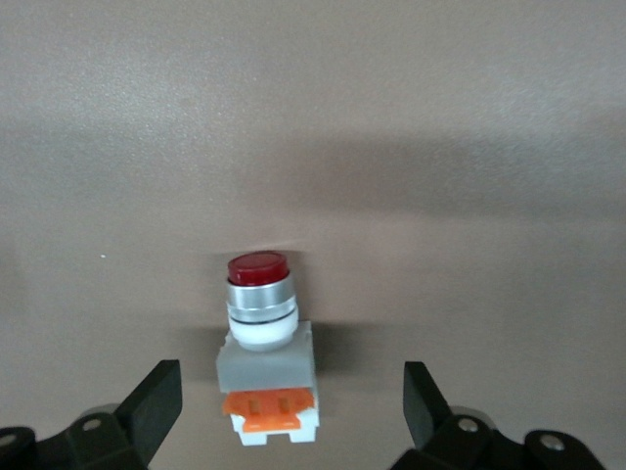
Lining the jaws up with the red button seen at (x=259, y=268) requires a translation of 11 mm left and 53 mm up.
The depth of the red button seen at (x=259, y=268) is 142 mm.
